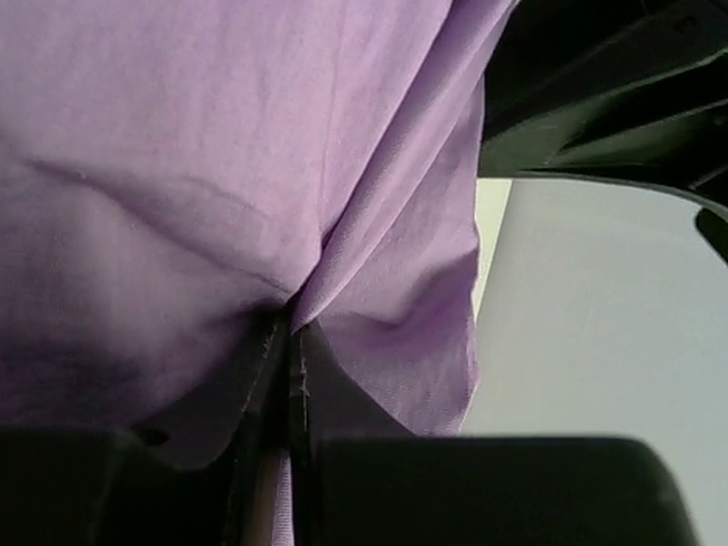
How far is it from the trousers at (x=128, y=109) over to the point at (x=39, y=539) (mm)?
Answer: It comes to 49 millimetres.
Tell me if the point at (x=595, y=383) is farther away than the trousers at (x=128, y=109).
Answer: Yes
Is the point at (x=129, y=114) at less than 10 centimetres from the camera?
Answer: Yes
